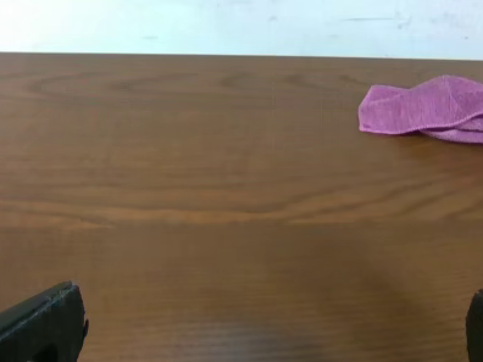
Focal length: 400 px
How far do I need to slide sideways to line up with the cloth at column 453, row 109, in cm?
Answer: 19.2 cm to the right.
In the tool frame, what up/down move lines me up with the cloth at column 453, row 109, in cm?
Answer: 4.1 cm down.
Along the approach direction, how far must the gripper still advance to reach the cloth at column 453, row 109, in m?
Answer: 0.344 m.
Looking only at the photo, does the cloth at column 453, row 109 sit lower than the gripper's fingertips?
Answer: No.
